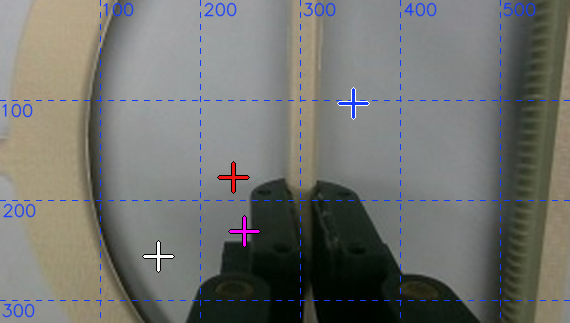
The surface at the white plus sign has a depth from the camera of 113 mm.
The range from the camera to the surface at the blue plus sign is 109 mm.
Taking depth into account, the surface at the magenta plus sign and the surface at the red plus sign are 14 mm apart.
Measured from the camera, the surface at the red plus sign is 111 mm away.
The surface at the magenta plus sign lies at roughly 112 mm from the camera.
